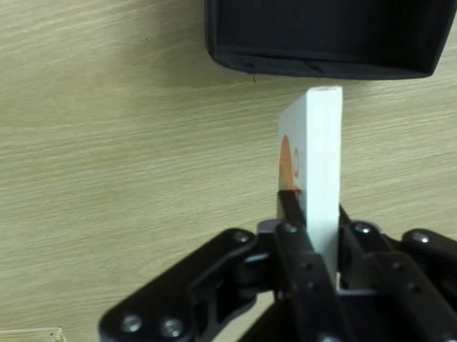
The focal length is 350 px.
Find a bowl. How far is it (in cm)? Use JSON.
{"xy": [326, 33], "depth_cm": 29.2}
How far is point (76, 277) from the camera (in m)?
0.371
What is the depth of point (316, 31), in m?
0.290
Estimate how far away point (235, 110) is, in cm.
31.5
